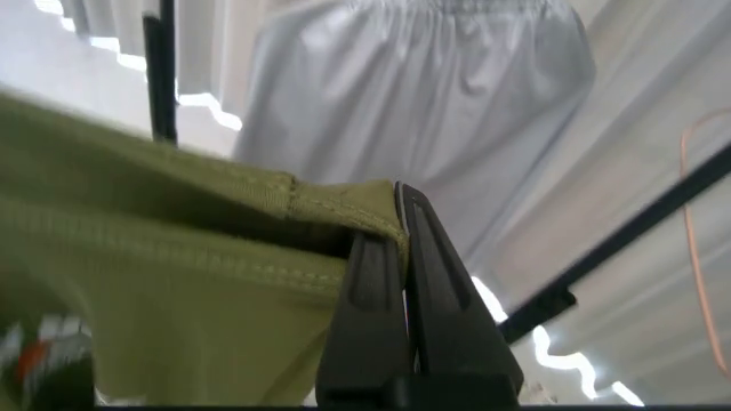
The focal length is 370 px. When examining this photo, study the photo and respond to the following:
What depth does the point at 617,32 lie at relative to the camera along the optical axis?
0.782m

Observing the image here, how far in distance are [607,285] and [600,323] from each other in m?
0.162

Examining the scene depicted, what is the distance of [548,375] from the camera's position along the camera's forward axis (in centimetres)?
125.5

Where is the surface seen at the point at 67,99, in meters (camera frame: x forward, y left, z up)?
(1.340, 1.062, 0.371)

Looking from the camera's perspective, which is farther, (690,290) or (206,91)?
(206,91)

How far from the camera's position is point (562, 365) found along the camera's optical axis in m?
1.289

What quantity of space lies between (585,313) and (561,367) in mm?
261

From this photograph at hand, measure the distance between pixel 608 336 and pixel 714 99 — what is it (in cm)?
76.9

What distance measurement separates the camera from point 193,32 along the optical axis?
139.5 cm

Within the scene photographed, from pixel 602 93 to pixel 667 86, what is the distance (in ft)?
0.399

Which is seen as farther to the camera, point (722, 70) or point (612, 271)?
point (612, 271)

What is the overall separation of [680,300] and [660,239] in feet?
0.712

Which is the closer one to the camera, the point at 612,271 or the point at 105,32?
the point at 612,271

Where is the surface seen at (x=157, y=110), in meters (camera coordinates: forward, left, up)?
(0.680, 0.373, 0.169)

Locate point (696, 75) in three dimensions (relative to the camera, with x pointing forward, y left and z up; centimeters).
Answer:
(76.5, -71.2, 26.4)

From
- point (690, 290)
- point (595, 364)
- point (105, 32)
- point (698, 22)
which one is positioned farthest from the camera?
point (105, 32)

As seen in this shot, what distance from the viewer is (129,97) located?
1.453m

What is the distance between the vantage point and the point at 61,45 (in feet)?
4.994

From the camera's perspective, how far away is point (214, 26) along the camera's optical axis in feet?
4.461

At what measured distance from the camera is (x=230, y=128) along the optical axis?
151.1 cm

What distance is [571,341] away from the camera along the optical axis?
124.7cm

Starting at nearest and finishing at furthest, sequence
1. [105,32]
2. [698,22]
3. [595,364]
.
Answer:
[698,22], [595,364], [105,32]

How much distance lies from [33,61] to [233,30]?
0.815 meters
